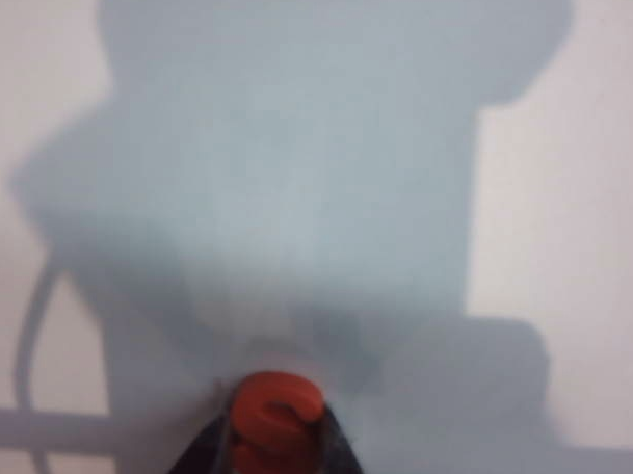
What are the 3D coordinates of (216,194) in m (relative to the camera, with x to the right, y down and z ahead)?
(-0.019, -0.008, 0.088)

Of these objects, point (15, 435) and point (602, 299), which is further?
point (15, 435)

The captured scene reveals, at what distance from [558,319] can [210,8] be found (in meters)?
0.083

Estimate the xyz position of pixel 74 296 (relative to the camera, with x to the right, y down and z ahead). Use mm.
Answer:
(-49, 12, 97)

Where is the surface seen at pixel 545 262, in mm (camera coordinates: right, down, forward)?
(41, 5, 85)

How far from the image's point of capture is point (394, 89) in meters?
0.081

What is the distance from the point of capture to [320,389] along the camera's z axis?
0.096 meters

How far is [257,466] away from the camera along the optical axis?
0.096 meters

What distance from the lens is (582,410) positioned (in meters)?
0.092

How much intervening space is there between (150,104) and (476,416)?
86 mm

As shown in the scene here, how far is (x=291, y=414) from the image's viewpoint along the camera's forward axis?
0.305 feet

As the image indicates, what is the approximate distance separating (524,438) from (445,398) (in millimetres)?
18

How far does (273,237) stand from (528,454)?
0.219 feet

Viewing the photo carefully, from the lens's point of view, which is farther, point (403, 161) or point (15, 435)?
point (15, 435)

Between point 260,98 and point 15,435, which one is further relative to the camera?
point 15,435

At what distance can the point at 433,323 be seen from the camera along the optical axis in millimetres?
90

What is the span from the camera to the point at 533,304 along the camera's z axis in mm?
87

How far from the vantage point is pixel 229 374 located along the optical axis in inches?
3.83

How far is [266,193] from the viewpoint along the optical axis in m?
0.087

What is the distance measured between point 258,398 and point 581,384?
0.203ft

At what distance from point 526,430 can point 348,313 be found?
0.042 m
